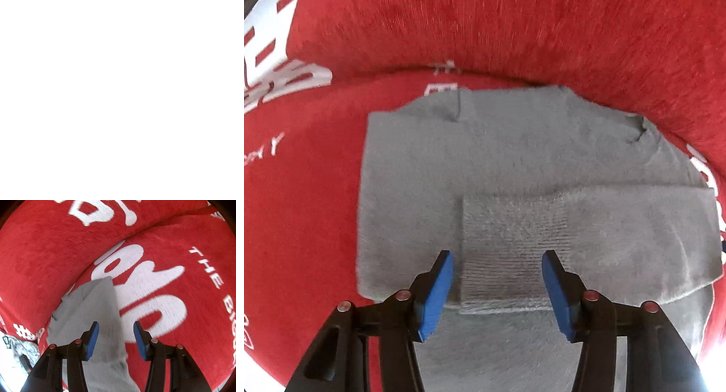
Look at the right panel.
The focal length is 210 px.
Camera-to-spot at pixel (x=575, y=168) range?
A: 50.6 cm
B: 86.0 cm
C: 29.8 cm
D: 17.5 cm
D
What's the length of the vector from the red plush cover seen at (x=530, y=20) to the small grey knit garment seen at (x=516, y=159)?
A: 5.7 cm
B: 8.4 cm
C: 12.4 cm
C
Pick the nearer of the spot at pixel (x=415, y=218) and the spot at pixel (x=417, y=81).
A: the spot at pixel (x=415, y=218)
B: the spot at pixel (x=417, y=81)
A
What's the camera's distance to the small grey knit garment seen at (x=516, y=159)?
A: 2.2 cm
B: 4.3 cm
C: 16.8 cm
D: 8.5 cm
C
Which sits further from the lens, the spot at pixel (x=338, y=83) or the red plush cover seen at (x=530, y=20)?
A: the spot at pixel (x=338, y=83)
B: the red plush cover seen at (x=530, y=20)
A
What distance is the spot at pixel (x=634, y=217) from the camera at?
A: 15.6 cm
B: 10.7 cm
A
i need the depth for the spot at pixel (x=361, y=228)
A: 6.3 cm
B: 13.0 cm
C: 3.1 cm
B
